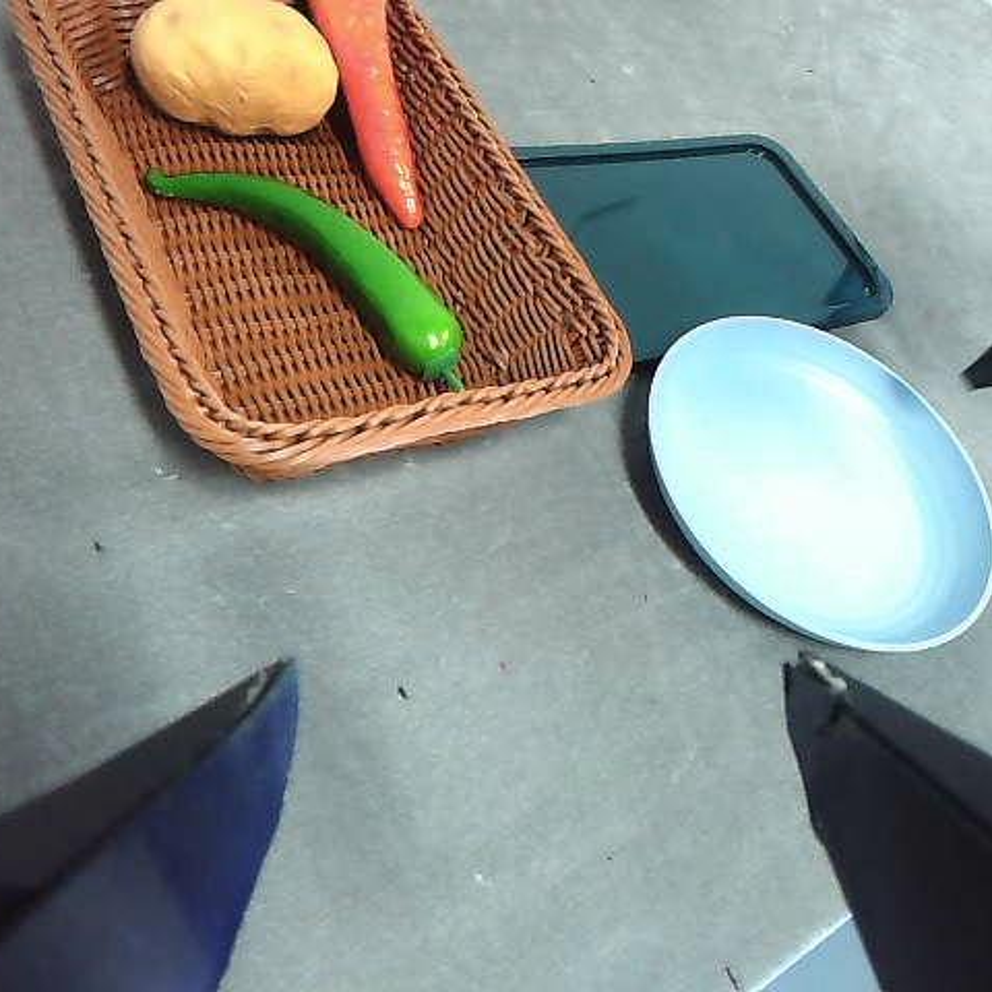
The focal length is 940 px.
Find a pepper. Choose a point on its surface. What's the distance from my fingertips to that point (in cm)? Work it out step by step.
Where the fingertips would meet: at (546, 686), depth ≈ 13.3 cm
Pepper: at (315, 249), depth ≈ 42.6 cm
Forward = object depth − fingertip depth = 42.6 − 13.3 = 29.3 cm
Right of the fingertips ≈ -10.5 cm
Down from the fingertips ≈ -13.9 cm
Total distance = √(forward² + right² + down²) = √(29.3² + (-10.5)² + (-13.9)²) = 34.1 cm
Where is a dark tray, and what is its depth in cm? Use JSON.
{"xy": [697, 218], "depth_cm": 58.8}
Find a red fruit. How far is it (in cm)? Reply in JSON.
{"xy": [377, 106], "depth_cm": 46.4}
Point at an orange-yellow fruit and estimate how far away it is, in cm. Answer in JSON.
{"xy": [234, 65], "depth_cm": 42.7}
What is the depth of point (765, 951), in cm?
35.1
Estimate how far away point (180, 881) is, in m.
0.095
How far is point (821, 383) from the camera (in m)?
0.533
